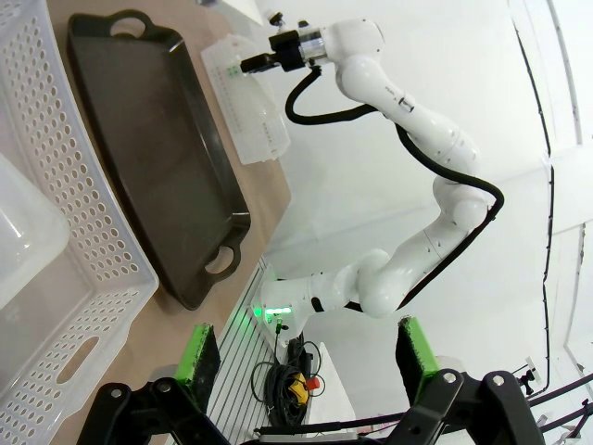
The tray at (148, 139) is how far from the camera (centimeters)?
42 centimeters
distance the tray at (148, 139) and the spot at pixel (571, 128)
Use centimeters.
206 centimeters
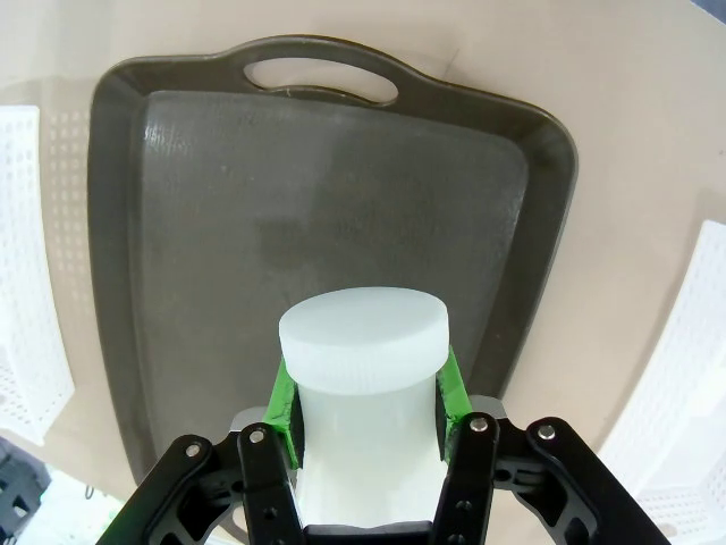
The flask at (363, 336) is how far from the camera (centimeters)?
12 centimeters
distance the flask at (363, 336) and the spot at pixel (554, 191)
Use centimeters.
15 centimeters
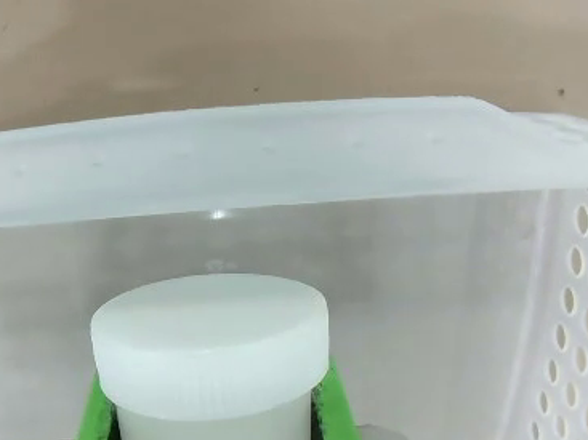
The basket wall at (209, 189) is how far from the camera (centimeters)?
7 centimeters
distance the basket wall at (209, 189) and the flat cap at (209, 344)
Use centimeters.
5 centimeters
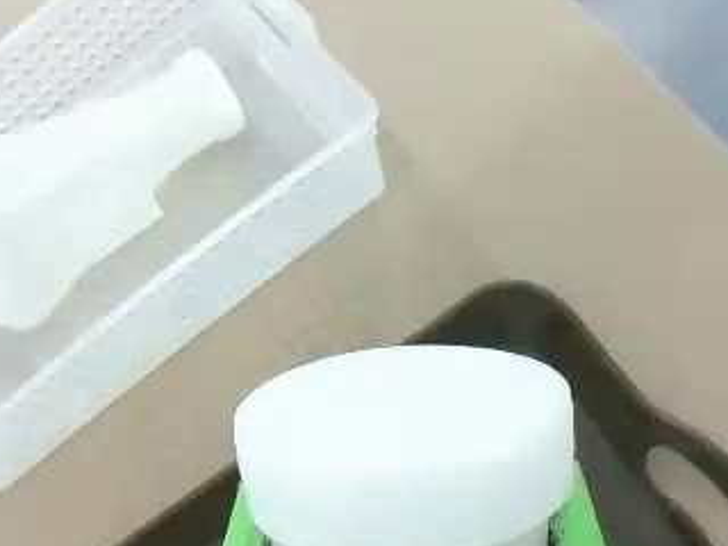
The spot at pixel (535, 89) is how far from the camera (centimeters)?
43 centimeters
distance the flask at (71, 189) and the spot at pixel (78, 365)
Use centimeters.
9 centimeters
